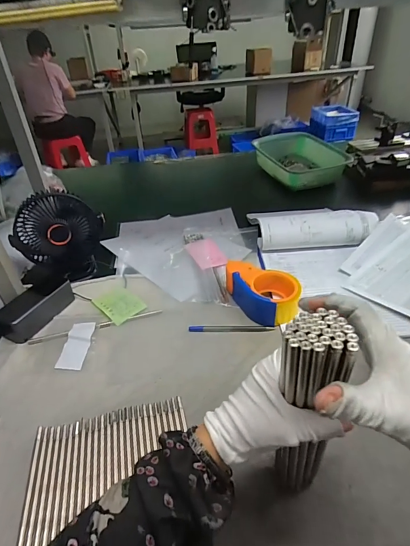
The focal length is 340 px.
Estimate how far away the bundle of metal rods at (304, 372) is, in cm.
30.8
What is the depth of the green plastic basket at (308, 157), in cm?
109.0
